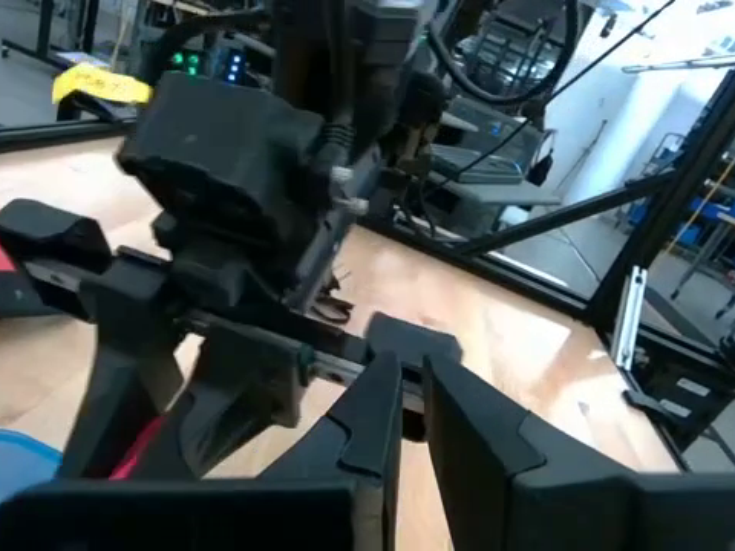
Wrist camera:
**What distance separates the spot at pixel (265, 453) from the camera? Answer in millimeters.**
288 millimetres

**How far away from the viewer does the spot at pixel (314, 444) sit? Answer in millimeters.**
65 millimetres

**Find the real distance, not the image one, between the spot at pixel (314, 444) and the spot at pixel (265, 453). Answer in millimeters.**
244 millimetres

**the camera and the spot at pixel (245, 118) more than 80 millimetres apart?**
yes

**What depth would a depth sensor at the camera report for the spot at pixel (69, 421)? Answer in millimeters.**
257 millimetres

